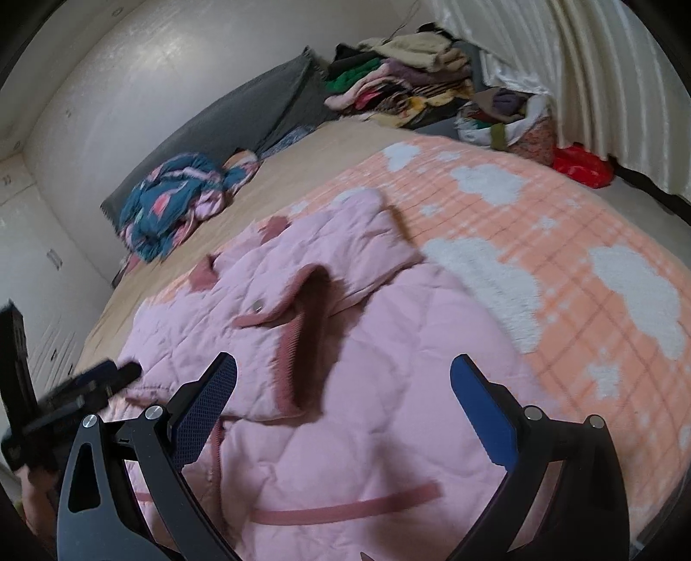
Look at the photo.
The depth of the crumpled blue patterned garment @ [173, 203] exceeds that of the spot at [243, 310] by 74.1 cm.
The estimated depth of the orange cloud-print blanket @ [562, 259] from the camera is 20.2 cm.
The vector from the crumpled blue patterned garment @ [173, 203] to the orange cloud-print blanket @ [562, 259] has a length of 134.9 cm.
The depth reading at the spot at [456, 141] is 52.6 cm.
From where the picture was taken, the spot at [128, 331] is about 64.8 cm away.
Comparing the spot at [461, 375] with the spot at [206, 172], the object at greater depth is the spot at [206, 172].
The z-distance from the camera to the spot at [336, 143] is 99.0 cm.
